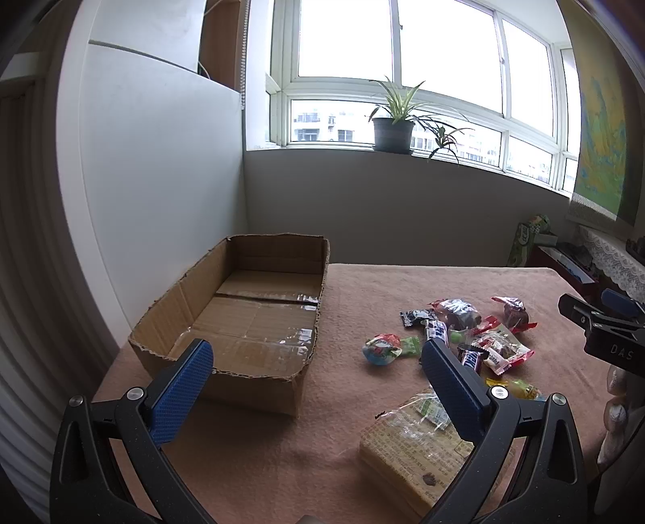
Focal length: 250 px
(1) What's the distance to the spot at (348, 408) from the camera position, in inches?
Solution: I'd say 7.5 in.
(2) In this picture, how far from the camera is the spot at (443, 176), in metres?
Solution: The spot at (443, 176) sits about 0.737 m away.
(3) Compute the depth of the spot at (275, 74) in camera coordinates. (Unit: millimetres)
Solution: It's 1122 mm away.
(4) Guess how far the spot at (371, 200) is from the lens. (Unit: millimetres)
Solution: 788 mm, roughly.
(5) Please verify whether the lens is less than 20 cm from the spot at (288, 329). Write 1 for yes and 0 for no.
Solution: 0
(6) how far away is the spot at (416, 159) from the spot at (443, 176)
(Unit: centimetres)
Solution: They're about 12.0 cm apart.
